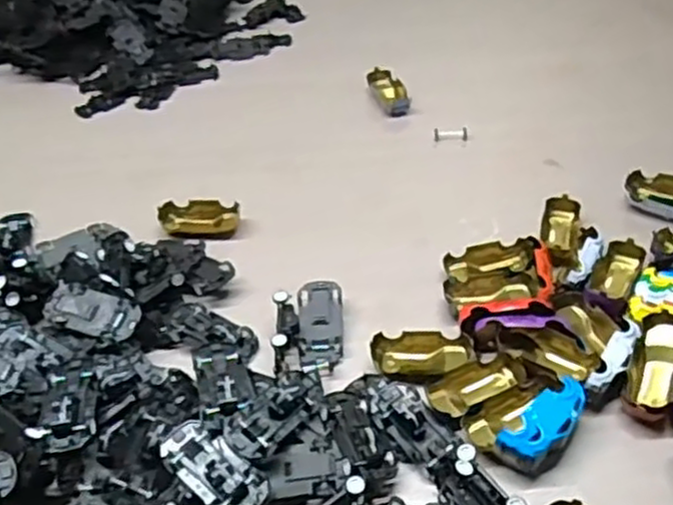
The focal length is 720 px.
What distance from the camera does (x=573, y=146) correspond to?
65.3 cm

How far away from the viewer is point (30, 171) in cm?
67.3

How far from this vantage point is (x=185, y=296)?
527 millimetres

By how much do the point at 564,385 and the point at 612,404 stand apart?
42 mm

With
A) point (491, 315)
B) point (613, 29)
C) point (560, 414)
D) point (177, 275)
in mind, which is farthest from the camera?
point (613, 29)

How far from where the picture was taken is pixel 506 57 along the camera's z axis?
75.2 cm

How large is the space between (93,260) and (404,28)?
18.58 inches

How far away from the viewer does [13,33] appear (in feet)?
2.618

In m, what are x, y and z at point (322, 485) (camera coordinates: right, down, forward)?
(-0.007, 0.130, 0.403)

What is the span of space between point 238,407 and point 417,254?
201 mm

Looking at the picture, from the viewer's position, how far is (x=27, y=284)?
0.516 metres

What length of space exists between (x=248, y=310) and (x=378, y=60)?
37.7cm

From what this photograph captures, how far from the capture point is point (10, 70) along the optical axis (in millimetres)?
811

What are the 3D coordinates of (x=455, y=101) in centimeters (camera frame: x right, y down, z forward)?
(11.7, -14.8, 70.4)

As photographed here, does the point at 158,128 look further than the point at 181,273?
Yes

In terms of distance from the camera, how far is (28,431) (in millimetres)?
404

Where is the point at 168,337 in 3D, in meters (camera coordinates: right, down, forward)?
(-0.113, 0.057, 0.494)

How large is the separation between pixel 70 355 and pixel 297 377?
14.4cm

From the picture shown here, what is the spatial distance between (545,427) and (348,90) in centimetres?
44.4

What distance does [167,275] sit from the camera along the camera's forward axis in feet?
1.724

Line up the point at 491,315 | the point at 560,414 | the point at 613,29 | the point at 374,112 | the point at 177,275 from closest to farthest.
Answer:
the point at 560,414 < the point at 491,315 < the point at 177,275 < the point at 374,112 < the point at 613,29

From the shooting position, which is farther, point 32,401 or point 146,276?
point 146,276
